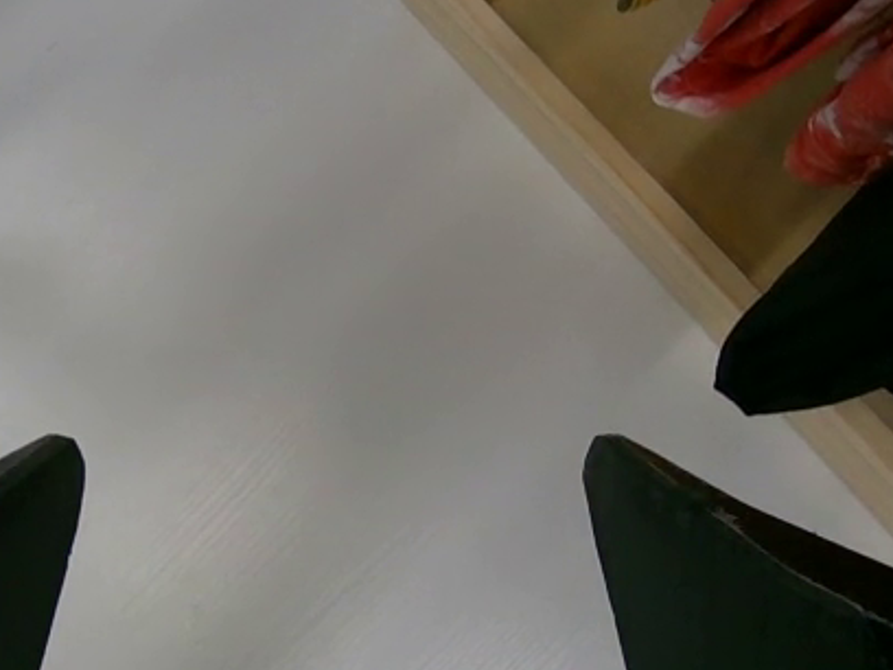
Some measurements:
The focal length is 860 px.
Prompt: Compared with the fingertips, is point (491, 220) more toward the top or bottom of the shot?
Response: Point (491, 220) is closer to the top edge than the fingertips.

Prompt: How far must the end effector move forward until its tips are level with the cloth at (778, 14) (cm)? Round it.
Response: Approximately 19 centimeters.

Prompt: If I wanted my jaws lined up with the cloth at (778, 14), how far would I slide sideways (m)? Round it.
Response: 0.15 meters to the right, approximately.

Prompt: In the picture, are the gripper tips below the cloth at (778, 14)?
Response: Yes.

